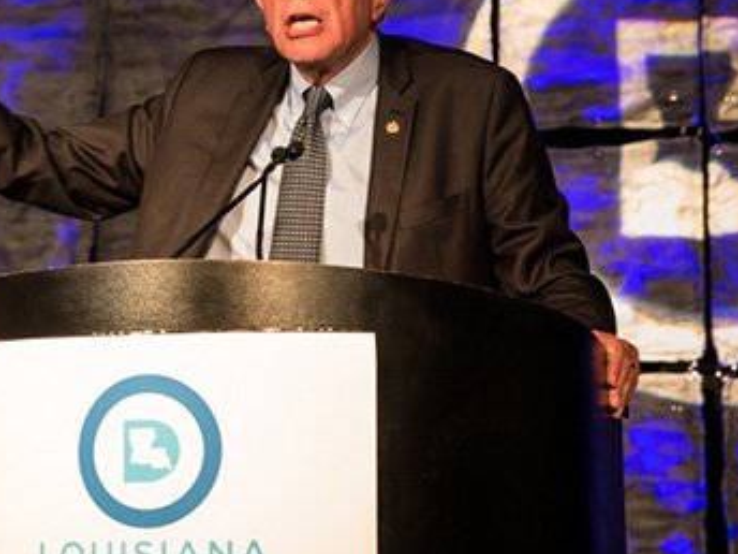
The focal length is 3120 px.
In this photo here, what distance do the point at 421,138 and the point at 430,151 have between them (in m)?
0.03

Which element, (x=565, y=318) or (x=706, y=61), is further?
(x=706, y=61)

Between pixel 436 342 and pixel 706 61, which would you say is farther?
pixel 706 61

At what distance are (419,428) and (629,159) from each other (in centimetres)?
379

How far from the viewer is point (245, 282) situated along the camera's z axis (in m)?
3.03

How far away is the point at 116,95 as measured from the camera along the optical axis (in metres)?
7.17

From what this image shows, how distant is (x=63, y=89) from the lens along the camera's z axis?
722cm

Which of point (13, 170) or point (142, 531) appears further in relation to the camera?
point (13, 170)

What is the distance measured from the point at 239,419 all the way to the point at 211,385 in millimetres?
43

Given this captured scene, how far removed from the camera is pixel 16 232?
23.5ft

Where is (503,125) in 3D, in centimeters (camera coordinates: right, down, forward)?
(20, -23, 476)

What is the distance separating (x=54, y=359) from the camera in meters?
3.02

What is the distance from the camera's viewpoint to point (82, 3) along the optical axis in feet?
23.9

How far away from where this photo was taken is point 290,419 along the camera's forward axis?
295 cm

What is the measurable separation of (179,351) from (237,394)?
2.8 inches

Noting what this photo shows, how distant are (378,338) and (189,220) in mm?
1572

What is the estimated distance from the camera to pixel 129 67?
23.6 ft

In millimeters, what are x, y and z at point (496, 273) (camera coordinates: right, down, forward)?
(192, -5, 4701)

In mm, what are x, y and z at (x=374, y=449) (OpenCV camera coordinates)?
(5, 165, 2989)

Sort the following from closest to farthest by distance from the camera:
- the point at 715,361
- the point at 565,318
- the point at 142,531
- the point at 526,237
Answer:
the point at 142,531, the point at 565,318, the point at 526,237, the point at 715,361

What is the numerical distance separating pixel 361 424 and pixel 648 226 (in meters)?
3.78

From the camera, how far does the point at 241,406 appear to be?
116 inches

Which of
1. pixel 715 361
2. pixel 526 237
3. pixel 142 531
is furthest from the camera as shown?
pixel 715 361
